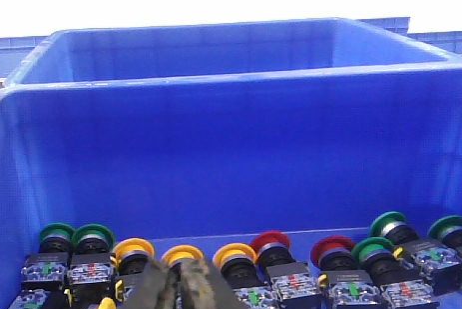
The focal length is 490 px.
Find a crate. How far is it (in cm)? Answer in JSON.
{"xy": [119, 53], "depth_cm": 69.5}
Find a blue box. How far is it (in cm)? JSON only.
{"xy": [208, 162], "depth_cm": 44.8}
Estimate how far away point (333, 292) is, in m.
0.373
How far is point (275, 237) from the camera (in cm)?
42.7
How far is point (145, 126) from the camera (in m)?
0.430
